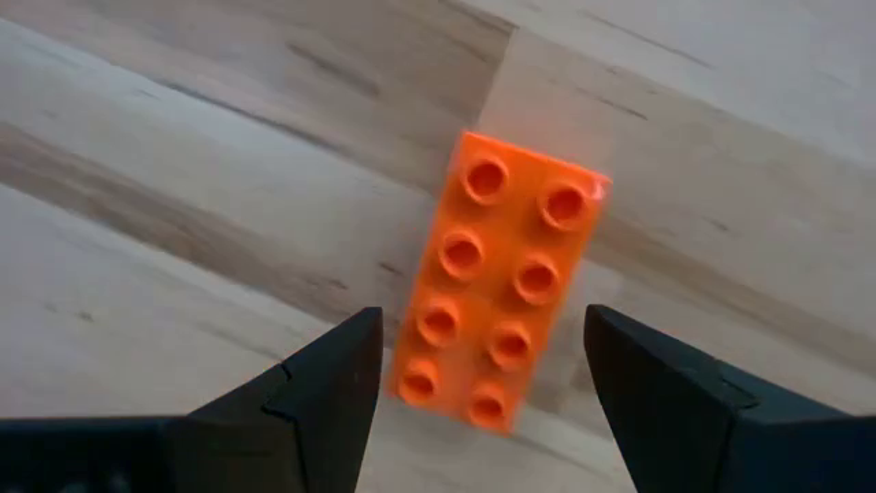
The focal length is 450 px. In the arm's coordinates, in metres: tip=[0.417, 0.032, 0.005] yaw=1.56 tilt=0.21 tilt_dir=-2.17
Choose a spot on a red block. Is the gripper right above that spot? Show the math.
Red block: at (500, 280)
Where the gripper would land: (489, 323)
Offset right in the image ≈ 0.003 m
Offset up in the image ≈ 0.014 m
Image right, in the arm's axes = (cos(yaw), sin(yaw)) = (cos(1.56), sin(1.56)) = (0.011, 1.000)
Image up, in the arm's axes = (-sin(yaw), cos(yaw)) = (-1.000, 0.011)
Move = offset right × image right + offset up × image up = 0.003 × (0.011, 1.000) + 0.014 × (-1.000, 0.011) = (-0.014, 0.003) m
Target = tip + move = (0.417, 0.032) + (-0.014, 0.003) = (0.403, 0.035) m
Length of the move = √((-0.014)² + 0.003²) = 0.014 m
Lined up (within 0.02 m)? 0.014 < 0.02, so yes
